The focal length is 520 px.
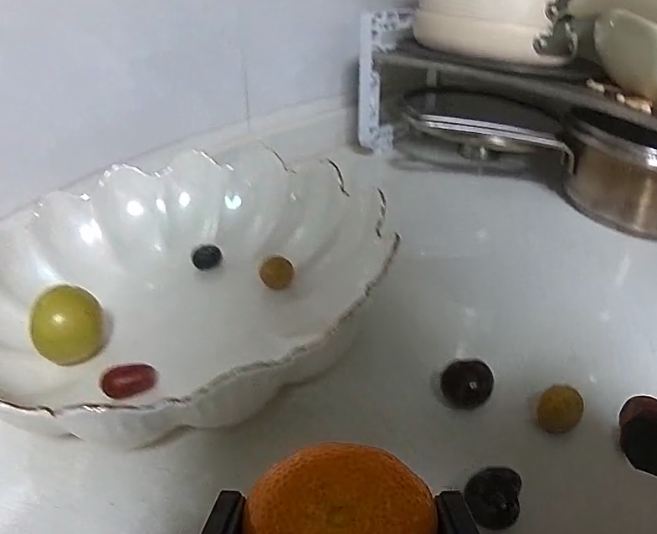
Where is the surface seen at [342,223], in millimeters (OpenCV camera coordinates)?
(10, -30, 352)

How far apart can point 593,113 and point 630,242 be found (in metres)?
0.133

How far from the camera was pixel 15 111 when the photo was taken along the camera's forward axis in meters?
0.345

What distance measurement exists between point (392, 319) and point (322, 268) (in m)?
0.058

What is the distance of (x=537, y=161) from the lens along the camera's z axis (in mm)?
606

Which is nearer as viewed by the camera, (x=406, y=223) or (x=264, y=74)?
(x=406, y=223)

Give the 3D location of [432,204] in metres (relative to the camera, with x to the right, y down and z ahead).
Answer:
(0.098, -0.061, 0.483)

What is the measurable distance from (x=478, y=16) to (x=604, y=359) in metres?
0.334

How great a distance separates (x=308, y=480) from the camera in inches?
3.90

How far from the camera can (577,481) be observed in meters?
0.222

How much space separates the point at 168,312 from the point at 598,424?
28.1 cm

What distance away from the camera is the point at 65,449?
0.810 ft

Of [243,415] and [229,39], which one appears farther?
[229,39]

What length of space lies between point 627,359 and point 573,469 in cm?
11.0

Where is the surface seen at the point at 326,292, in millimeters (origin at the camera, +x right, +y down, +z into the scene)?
(-1, 16, 323)

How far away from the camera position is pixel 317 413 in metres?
0.268

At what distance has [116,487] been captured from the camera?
0.744ft

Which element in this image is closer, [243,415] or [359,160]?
[243,415]

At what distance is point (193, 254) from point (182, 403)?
0.191 metres

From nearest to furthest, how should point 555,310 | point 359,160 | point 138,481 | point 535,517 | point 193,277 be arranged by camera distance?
point 535,517
point 138,481
point 555,310
point 193,277
point 359,160

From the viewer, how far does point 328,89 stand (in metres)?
0.589

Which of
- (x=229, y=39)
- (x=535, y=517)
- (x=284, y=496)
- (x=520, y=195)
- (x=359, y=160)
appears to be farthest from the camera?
(x=359, y=160)

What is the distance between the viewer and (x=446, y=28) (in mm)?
464
